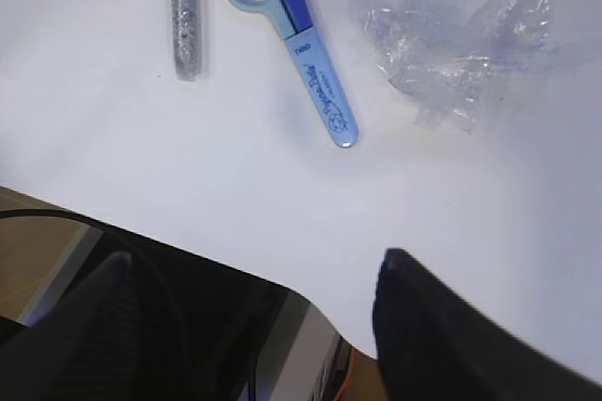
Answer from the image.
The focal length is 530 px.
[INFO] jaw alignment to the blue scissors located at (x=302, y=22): right 3.1 cm; up 1.9 cm
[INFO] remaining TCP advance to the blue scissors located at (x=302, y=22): 19.0 cm
